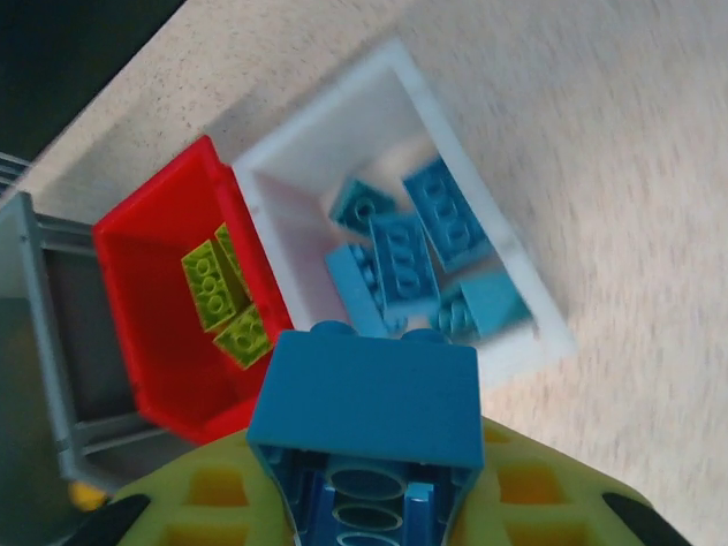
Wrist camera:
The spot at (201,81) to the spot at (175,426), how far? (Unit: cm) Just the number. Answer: 29.3
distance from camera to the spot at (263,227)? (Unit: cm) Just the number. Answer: 25.7
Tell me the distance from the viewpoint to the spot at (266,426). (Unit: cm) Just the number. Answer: 6.4
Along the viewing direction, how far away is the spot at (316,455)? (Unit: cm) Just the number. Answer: 7.2
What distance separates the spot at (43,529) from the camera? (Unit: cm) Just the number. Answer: 34.3
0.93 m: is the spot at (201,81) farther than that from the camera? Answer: nope
